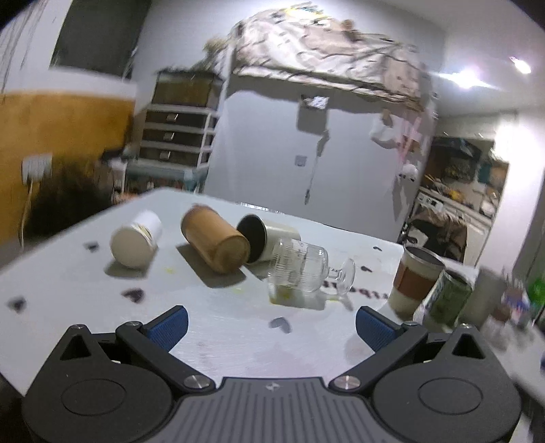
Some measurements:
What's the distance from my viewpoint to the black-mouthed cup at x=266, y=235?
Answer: 39.1 centimeters or so.
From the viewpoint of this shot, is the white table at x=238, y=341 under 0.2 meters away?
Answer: no
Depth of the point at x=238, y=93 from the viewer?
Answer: 112.1 centimeters.
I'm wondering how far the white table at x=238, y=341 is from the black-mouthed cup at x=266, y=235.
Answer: About 17.6 centimeters apart.
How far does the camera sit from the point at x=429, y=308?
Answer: 40.2 centimeters.
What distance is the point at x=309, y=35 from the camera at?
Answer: Depth: 93.6 centimeters.
